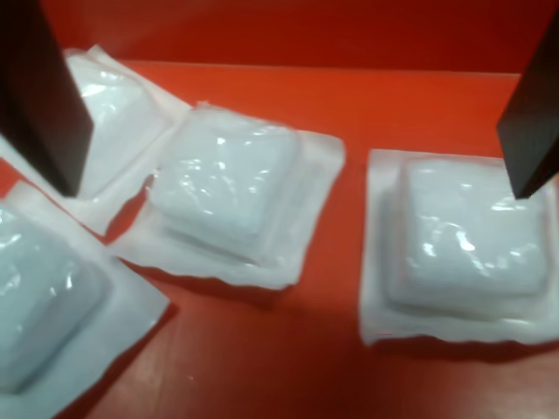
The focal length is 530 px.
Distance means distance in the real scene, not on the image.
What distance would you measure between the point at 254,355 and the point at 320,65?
0.138 m

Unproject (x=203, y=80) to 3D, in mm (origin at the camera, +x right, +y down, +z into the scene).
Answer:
(-37, -59, 256)

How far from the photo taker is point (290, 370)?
18.6 cm

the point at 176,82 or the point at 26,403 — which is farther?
the point at 176,82

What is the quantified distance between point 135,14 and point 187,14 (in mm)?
24

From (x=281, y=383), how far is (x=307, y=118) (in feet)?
0.379

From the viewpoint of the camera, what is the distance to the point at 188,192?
19.3 centimetres

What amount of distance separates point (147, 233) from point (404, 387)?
110 mm

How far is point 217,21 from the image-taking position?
0.786 ft

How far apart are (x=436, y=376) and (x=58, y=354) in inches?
5.10

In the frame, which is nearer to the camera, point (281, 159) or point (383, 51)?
point (281, 159)

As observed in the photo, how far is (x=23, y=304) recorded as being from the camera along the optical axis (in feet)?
0.589

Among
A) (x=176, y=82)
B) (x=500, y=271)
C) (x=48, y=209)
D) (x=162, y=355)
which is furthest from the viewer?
(x=176, y=82)

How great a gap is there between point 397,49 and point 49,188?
0.538 ft

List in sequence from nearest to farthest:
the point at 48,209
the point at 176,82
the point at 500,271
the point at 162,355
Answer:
the point at 500,271 → the point at 162,355 → the point at 48,209 → the point at 176,82

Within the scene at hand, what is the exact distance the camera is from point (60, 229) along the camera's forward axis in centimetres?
21.5

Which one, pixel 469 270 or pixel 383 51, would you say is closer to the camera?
pixel 469 270

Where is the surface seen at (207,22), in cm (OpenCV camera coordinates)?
(-3.3, -8.2, 24.1)

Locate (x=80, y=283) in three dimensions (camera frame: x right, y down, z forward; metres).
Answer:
(-0.071, 0.028, 0.192)

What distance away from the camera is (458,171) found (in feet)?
0.614

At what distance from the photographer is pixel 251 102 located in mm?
247

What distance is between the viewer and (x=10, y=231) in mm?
188

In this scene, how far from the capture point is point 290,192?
20.5cm
